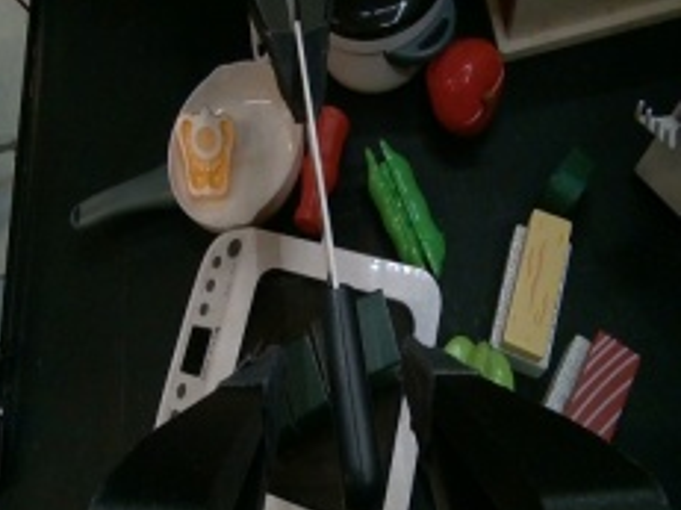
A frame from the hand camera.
What's the actual width across the red tomato? Answer in metres. Round it.
Answer:
0.05
Tell me: the egg or the white flat board, which is nearer the camera?
Answer:
white flat board
